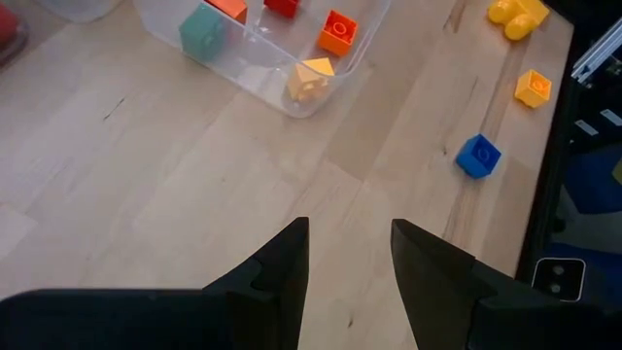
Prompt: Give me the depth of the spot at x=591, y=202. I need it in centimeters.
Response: I'd say 85.6 cm.

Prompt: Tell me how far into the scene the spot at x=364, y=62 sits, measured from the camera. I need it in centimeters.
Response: The camera is 33.9 cm from the spot at x=364, y=62.

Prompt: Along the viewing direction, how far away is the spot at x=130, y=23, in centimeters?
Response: It's 27.4 cm away.

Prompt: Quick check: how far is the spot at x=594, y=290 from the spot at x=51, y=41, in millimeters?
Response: Best guess: 496 mm.

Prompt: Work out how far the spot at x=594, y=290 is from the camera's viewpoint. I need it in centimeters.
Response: Approximately 26.7 cm.

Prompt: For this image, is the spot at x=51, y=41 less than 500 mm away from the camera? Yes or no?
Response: yes

